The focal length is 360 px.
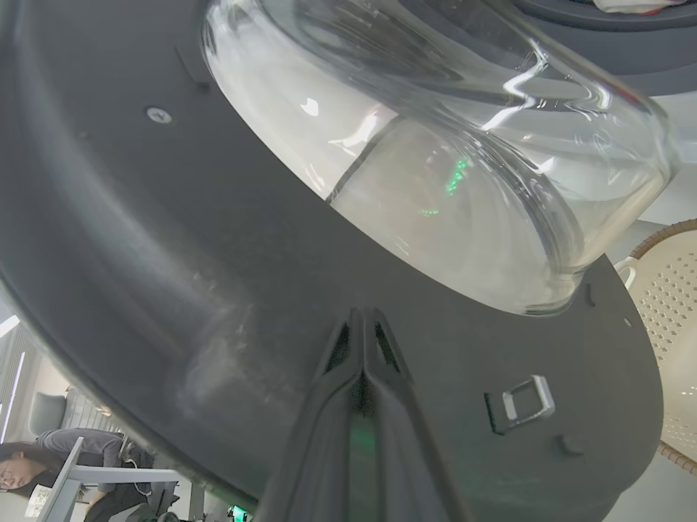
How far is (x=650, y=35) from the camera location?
27.8 centimetres

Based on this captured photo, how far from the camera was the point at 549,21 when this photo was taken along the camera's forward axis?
314mm

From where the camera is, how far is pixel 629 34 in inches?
11.37

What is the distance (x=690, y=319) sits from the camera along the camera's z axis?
0.373 metres

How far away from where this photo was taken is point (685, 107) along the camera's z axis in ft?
0.863

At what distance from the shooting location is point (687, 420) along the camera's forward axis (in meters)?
0.373

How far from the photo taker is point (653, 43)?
0.905ft

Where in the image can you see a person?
(33, 465)

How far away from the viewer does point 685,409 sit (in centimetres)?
38.0

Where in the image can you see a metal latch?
[526,399]
